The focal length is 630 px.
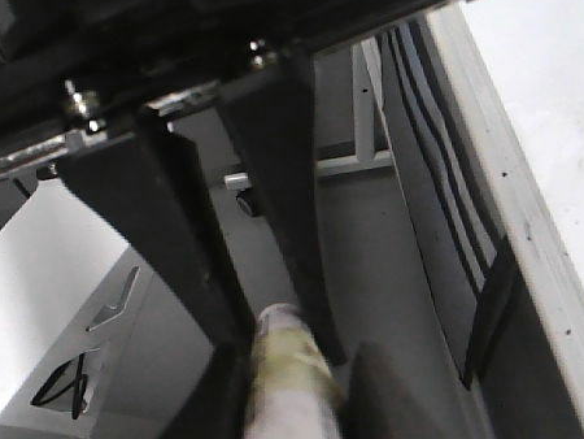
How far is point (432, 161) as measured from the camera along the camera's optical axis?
563mm

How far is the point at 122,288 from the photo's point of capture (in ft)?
1.530

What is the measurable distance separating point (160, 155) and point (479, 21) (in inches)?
9.68

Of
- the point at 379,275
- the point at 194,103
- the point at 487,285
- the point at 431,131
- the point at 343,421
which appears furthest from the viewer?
the point at 379,275

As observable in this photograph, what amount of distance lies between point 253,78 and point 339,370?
0.243 feet

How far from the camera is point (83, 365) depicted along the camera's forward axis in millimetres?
493

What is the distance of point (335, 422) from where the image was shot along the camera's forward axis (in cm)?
9.5

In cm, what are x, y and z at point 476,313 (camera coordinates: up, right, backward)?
(-7.6, 14.9, -51.2)

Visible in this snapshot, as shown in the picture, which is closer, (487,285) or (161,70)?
(161,70)

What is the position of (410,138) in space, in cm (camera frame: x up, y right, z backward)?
(8.3, 12.2, -65.2)

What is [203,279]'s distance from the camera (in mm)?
143

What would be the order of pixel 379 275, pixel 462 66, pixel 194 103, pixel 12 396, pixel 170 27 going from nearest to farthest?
pixel 170 27, pixel 194 103, pixel 462 66, pixel 12 396, pixel 379 275

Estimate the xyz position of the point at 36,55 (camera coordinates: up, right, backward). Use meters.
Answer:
(0.035, -0.054, -0.136)

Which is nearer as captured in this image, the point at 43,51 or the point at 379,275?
the point at 43,51

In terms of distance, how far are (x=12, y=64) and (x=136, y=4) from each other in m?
0.036

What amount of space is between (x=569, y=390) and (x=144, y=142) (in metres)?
0.185

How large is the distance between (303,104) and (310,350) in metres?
0.051

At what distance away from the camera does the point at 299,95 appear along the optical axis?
13.5 cm

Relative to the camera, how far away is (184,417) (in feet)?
0.283

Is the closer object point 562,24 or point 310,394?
point 310,394

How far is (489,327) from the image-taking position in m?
0.524

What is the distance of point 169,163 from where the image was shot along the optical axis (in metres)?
0.144

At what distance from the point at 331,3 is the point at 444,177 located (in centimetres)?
40.0
